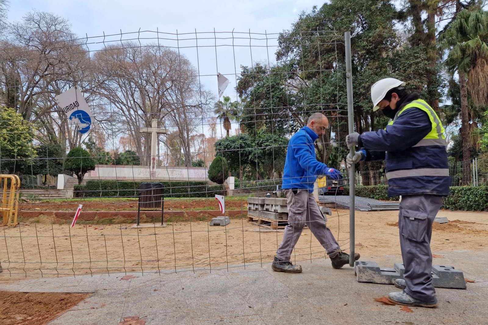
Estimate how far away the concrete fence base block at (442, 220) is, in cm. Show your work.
Endpoints: (433, 220), (448, 220)
Actual span ≈ 37.6 cm
Span in the image = 448 - 433 = 15 px
Focal length ≈ 330 px
Depth = focal length * actual span / span in the image = 330 * 37.6 / 15 = 827.2 cm
